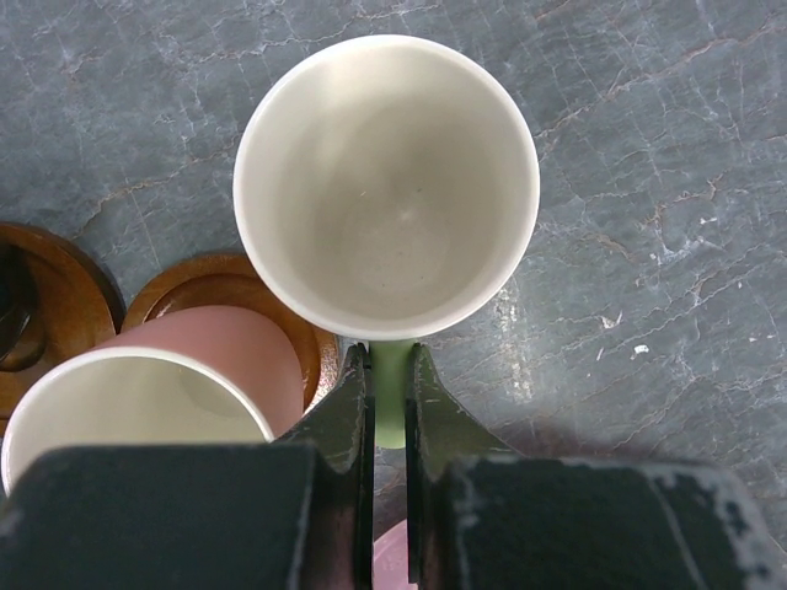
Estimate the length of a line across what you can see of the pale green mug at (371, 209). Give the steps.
Actual size ≈ 7.7 cm
Edge pixels: (304, 317), (467, 59)
Apparent size = sqrt((467 - 304)^2 + (317 - 59)^2) = 305 px
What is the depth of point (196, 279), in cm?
23.4
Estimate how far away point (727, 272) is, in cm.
25.8
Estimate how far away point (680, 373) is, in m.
0.268
